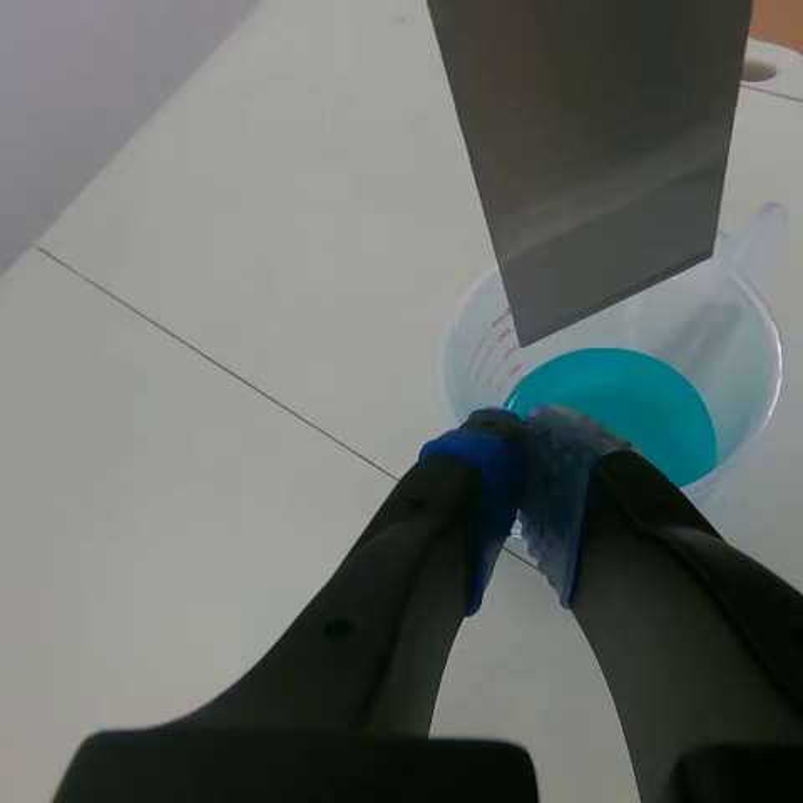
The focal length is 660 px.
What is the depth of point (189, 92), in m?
0.411
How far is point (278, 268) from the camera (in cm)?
33.2
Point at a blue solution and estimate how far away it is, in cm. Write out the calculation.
Location: (624, 388)
Opposite edges: (540, 365), (714, 443)
Size in the image = √((714 − 540)² + (443 − 365)²) = 191 px
Actual size ≈ 6.8 cm
Depth = focal length × actual size ÷ size in the image = 660 × 6.8 ÷ 191 = 23.5 cm
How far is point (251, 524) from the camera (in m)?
0.277
